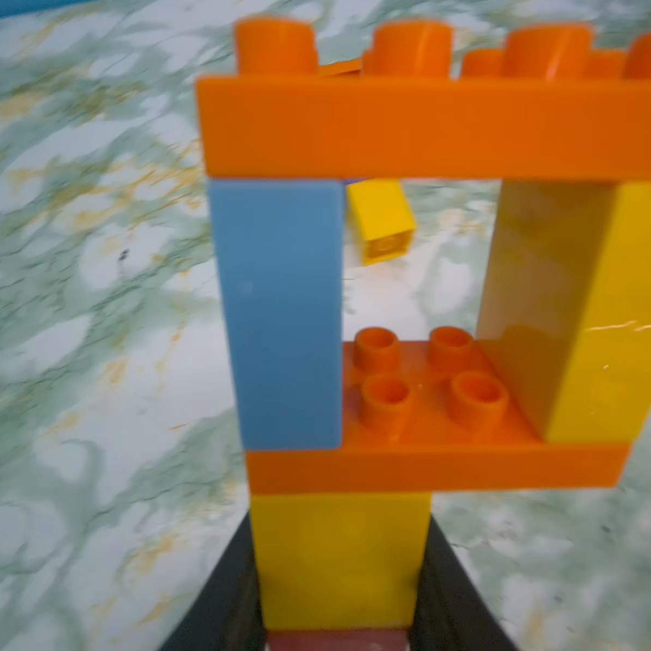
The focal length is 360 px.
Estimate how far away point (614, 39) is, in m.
0.32
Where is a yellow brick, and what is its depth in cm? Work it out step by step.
Location: (340, 546)
Edge pixels: (257, 562), (422, 560)
Apparent size = √((422 - 257)² + (562 - 560)²) = 165 px
Real size ≈ 3.1 cm
Depth = focal length × real size / apparent size = 360 × 3.1 / 165 = 6.8 cm
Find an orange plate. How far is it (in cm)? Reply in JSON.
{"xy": [435, 455], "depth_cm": 6.0}
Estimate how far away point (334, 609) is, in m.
0.07
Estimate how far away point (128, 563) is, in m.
0.18
